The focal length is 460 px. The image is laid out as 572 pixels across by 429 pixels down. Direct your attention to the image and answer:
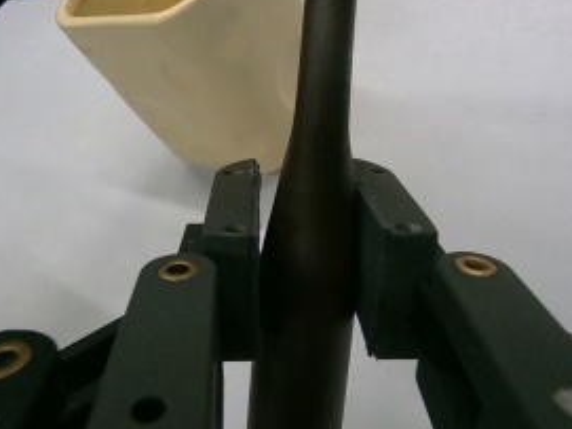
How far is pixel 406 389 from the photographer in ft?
0.581

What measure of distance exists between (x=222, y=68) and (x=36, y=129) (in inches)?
9.57

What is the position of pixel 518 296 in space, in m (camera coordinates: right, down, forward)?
(0.034, 0.012, 0.069)

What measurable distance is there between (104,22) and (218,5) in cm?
4.5

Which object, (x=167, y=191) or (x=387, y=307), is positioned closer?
(x=387, y=307)

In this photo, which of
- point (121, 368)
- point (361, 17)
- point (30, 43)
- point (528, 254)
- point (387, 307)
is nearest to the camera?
point (121, 368)

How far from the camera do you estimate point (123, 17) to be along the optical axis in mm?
169

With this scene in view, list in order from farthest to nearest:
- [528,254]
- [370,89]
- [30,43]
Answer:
1. [30,43]
2. [370,89]
3. [528,254]

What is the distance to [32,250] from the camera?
28.7 centimetres

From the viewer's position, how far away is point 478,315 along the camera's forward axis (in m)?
0.064

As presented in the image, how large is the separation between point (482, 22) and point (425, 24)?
0.102 ft

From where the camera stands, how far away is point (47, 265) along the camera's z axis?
0.903 ft

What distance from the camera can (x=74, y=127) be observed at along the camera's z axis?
1.109 feet

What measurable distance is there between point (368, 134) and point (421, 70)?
0.049 metres

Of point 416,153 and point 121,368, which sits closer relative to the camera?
point 121,368

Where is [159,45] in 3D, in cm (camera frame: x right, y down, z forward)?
(-4.8, -6.4, 17.1)

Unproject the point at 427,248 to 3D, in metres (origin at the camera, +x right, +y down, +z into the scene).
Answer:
(0.023, 0.006, 0.077)

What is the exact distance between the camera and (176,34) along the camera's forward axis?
166mm

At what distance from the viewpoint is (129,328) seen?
0.061 meters

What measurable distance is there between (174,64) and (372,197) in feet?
0.403

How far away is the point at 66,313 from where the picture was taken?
25.1 centimetres

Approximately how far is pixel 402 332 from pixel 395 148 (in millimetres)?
166

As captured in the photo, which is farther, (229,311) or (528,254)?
(528,254)
